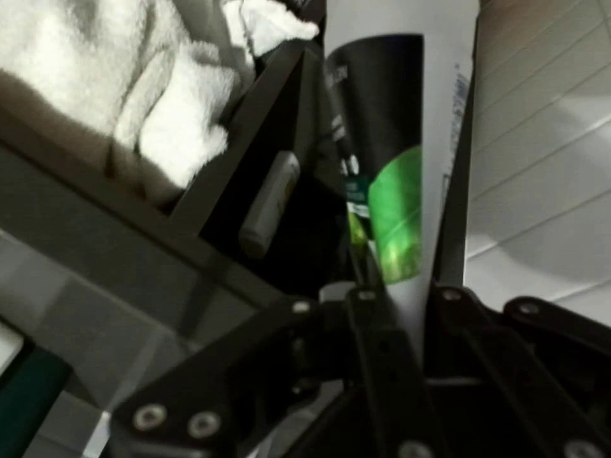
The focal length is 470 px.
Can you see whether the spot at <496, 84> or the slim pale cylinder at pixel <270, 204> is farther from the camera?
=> spot at <496, 84>
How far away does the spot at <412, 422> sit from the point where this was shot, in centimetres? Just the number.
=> 7.5
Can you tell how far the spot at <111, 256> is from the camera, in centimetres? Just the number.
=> 22.7
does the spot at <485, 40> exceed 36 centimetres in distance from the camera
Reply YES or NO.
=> YES
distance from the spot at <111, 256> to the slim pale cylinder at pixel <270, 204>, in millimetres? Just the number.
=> 240
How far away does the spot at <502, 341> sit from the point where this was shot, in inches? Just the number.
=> 4.0
